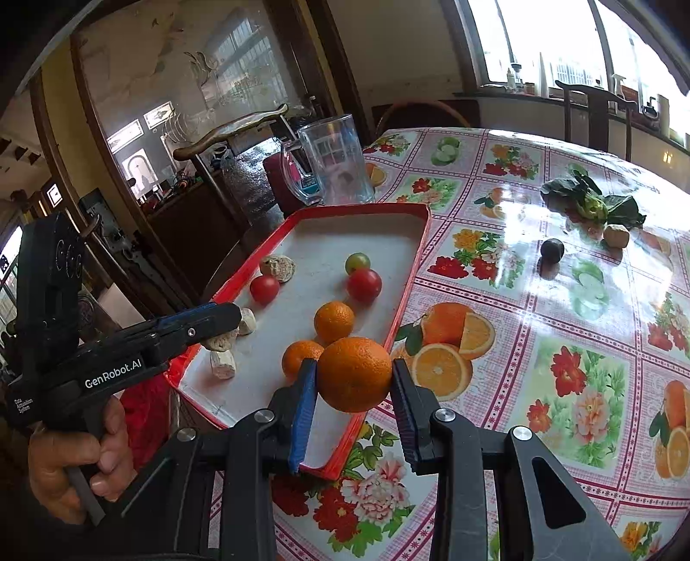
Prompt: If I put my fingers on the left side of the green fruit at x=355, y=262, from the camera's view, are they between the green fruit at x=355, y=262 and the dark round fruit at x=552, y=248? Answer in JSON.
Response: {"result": "no"}

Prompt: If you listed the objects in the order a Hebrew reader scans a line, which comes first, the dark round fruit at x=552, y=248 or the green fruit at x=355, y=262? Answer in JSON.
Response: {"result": "the dark round fruit"}

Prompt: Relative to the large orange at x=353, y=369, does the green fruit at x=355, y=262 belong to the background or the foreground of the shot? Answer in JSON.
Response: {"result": "the background"}

